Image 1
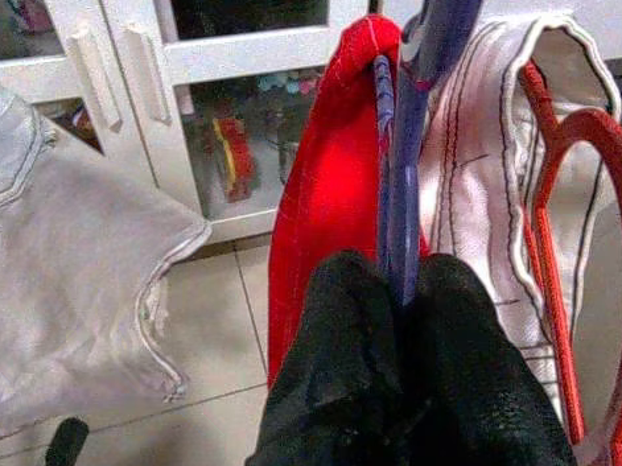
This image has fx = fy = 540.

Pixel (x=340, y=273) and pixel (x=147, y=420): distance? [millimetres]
927
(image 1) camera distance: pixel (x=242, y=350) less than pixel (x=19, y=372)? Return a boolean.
false
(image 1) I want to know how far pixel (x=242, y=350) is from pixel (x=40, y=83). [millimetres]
535
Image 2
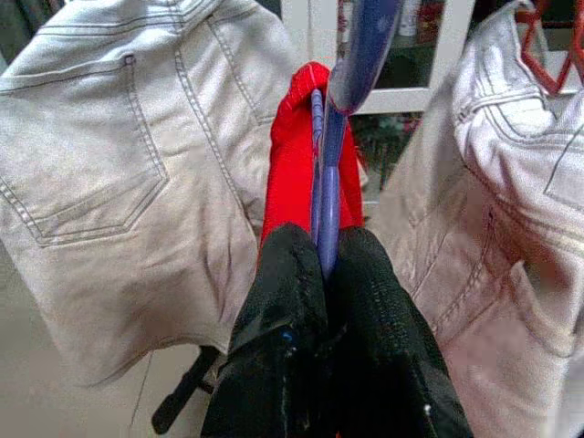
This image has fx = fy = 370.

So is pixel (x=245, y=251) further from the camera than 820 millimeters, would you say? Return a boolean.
false
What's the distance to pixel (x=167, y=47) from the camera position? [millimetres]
370
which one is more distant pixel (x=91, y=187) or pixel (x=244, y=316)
pixel (x=91, y=187)
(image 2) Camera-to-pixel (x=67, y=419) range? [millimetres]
858
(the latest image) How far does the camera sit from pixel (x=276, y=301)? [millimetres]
62
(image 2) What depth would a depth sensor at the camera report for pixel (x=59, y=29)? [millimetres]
312
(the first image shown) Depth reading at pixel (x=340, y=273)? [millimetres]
78
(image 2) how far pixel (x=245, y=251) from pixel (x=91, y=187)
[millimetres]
199
